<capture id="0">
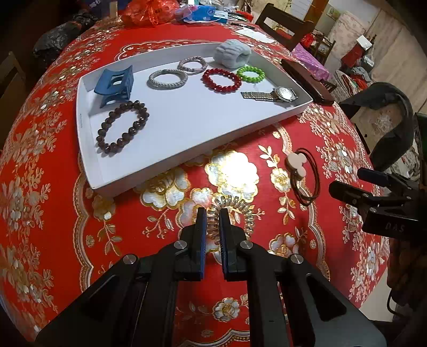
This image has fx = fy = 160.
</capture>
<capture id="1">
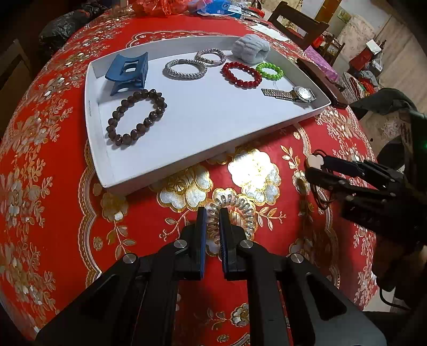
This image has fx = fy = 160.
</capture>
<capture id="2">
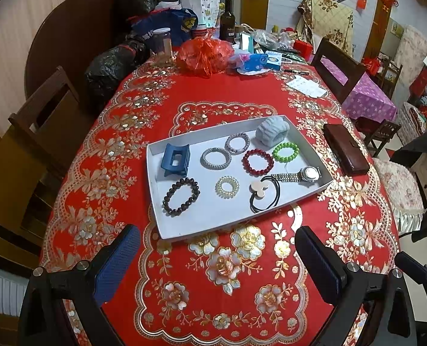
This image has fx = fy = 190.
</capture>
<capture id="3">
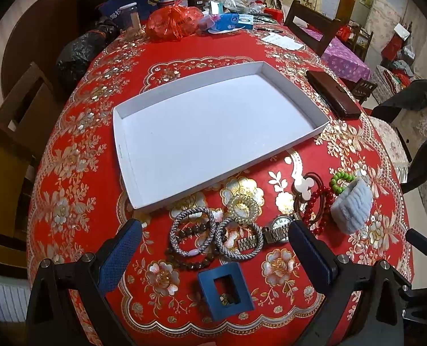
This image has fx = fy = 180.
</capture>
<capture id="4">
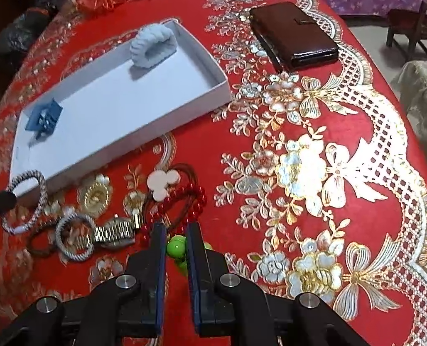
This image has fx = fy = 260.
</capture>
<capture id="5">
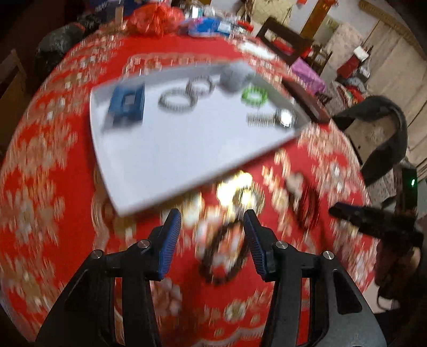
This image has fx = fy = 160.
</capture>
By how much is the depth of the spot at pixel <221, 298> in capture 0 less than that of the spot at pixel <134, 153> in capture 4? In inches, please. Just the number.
7.1
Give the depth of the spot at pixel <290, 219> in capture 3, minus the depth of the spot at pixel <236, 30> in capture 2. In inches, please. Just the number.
-20.7
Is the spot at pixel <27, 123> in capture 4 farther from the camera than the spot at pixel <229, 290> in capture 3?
Yes.
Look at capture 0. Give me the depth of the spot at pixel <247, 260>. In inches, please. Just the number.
2.8
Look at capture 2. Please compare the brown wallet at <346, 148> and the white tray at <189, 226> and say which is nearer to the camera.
white tray
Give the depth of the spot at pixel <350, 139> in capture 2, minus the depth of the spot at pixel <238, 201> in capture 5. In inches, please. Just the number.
8.2
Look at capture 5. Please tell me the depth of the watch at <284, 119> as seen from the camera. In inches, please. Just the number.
10.7
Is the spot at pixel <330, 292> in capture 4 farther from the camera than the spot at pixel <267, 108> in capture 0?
No.
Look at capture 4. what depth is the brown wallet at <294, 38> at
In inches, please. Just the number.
12.2
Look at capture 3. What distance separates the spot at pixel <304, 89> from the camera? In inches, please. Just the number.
13.3
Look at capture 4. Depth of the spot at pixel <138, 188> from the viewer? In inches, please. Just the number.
10.8
